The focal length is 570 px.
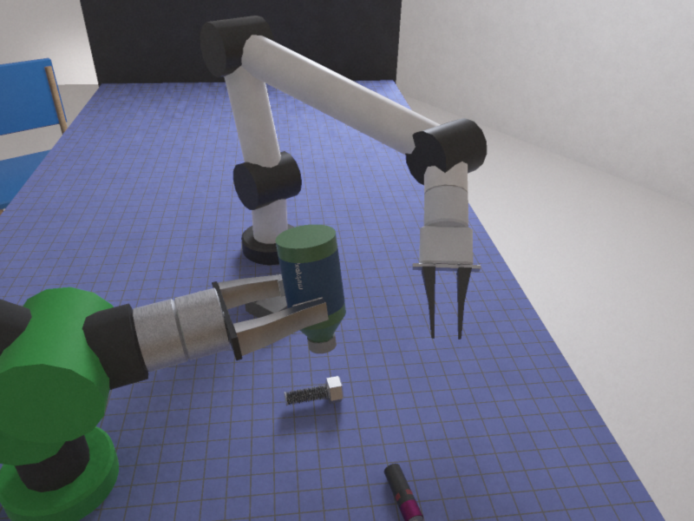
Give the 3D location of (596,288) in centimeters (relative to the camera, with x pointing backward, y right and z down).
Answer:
(-257.5, 112.5, 12.7)

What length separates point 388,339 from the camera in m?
0.90

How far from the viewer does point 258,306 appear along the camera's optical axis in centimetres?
91.2

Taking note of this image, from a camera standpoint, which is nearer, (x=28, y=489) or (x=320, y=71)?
(x=28, y=489)

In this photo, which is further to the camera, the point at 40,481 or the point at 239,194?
the point at 239,194

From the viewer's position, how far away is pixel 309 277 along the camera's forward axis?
1.781 feet

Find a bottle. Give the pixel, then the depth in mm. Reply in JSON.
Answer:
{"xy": [313, 278], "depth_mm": 544}

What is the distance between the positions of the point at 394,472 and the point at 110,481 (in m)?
0.33

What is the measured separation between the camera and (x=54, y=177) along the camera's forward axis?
4.375ft

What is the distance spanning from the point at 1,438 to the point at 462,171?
647 mm

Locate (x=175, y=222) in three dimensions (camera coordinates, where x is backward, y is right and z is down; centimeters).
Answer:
(-117.6, -35.3, -7.8)

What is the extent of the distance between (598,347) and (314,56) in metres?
1.54

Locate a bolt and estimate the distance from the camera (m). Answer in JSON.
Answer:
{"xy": [317, 392], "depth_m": 0.772}

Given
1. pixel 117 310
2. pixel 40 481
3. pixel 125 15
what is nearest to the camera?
pixel 117 310

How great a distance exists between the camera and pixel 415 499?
0.65 meters

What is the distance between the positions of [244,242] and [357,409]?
0.42 meters

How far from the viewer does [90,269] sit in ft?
3.38

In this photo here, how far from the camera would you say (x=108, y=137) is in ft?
5.05

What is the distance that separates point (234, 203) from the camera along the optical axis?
1.25m
